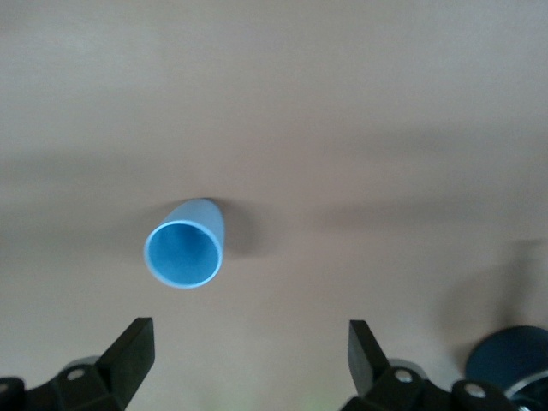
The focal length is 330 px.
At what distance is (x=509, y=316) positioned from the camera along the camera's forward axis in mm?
500

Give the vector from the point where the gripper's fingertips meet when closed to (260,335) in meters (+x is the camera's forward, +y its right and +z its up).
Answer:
(0.347, -0.013, -0.139)

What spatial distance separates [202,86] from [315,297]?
0.33m

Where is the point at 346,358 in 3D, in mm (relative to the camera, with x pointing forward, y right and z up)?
(529, 113, -243)

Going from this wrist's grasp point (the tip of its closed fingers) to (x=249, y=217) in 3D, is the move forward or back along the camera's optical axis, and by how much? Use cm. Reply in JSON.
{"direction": "forward", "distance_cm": 27.6}

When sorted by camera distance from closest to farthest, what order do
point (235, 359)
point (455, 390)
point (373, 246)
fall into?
point (455, 390)
point (373, 246)
point (235, 359)

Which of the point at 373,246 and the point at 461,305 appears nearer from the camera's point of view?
the point at 373,246

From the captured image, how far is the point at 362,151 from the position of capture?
0.41 meters

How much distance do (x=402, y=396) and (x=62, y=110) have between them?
448mm

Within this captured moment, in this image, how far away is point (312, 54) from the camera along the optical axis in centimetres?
37.0

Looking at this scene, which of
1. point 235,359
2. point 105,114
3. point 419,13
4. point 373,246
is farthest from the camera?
point 235,359

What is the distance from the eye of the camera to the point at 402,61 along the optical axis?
372mm

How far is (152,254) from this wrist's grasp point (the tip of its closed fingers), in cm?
22.6

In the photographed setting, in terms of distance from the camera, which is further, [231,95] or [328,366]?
[328,366]

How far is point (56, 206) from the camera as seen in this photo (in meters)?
0.43

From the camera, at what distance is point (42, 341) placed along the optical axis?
0.52m

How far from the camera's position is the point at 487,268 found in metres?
0.47

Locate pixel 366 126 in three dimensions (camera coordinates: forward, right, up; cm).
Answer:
(39.8, 10.8, 9.7)

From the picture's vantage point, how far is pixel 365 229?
447mm

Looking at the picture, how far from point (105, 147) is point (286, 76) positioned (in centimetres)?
23.6

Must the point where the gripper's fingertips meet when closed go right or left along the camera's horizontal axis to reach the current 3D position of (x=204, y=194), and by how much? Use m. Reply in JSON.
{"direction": "left", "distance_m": 0.082}

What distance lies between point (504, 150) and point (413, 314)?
0.26m

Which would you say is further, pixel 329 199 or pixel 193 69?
pixel 329 199

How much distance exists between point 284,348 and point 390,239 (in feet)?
0.79

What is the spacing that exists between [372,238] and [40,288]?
48.3 cm

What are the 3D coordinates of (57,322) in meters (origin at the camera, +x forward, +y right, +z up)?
(0.502, -0.334, -0.177)

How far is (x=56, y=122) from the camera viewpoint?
0.40m
